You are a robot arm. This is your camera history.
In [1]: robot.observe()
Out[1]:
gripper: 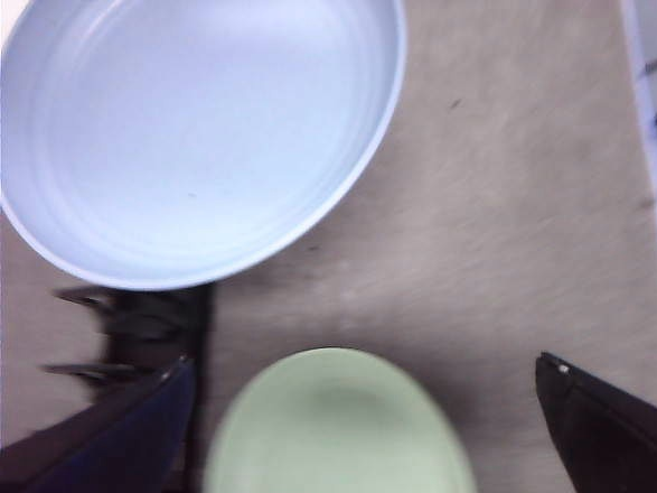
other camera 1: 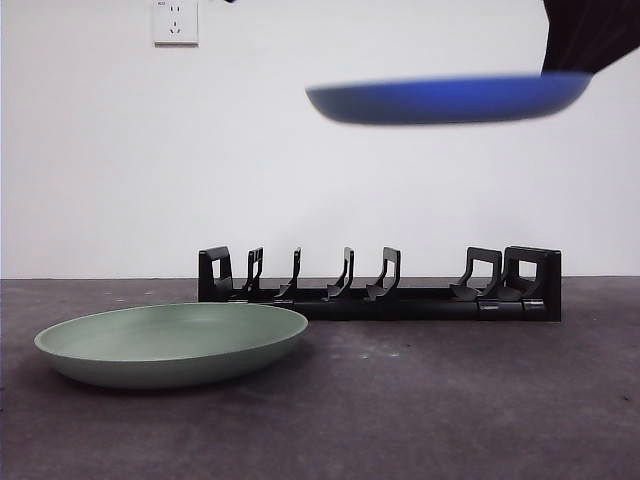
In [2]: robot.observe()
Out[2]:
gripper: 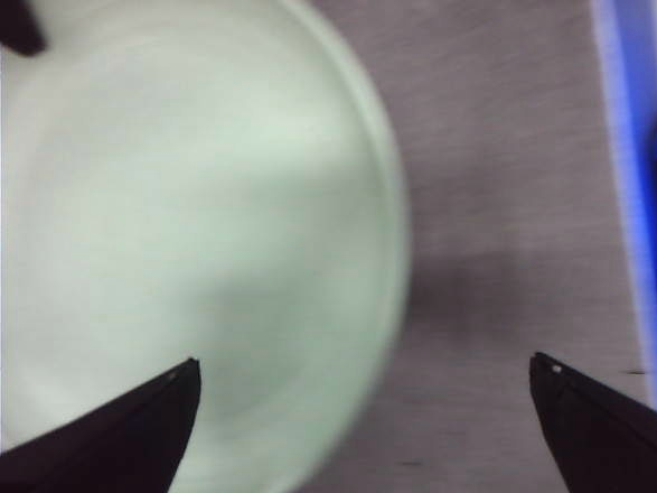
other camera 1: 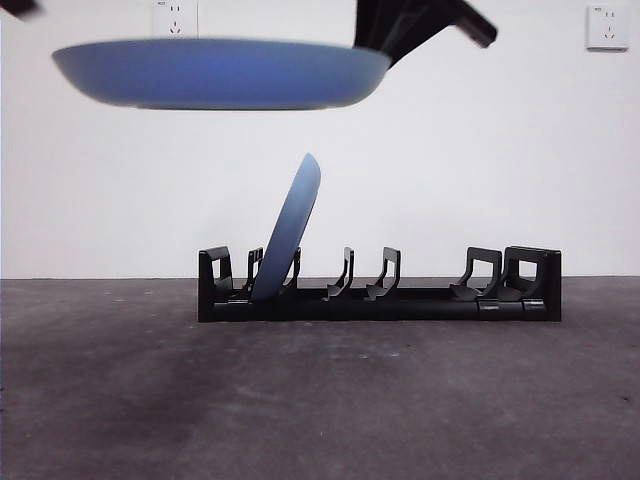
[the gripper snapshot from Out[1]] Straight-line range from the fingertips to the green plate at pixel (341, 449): 10 inches.
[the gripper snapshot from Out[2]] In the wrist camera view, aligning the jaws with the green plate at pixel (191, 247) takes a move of 3 inches to the left and 0 inches up.
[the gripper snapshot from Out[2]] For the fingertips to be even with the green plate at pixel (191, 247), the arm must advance 3 inches.
